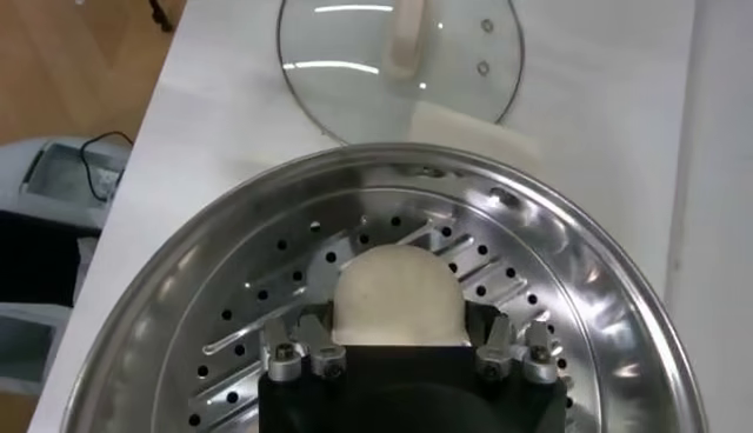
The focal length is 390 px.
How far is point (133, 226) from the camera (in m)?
0.390
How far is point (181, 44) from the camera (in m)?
0.424
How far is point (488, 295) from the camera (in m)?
0.255
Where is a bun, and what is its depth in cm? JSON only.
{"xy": [394, 300], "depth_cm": 22.6}
